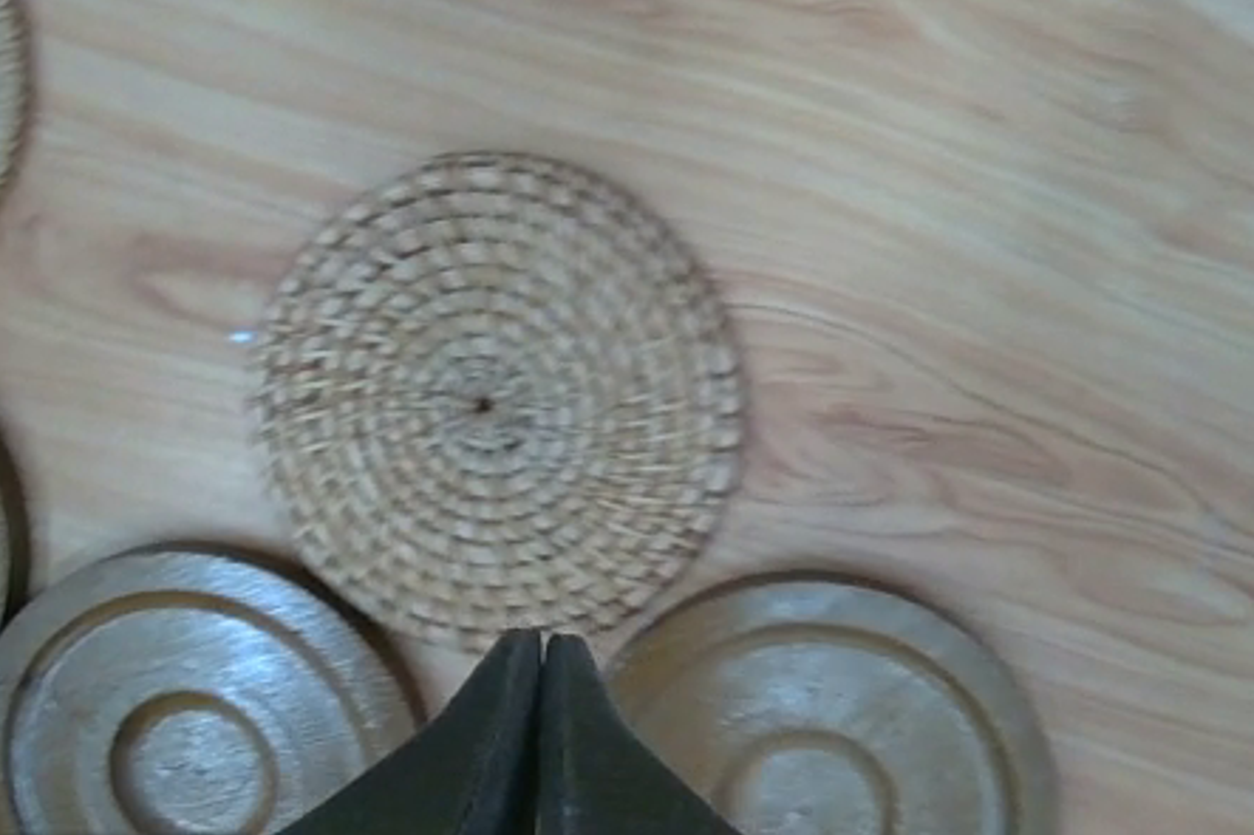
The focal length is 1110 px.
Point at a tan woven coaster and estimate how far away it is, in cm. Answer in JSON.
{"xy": [499, 403], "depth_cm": 24.1}
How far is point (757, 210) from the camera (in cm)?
22.7
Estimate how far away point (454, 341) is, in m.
0.24
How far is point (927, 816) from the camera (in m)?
0.25
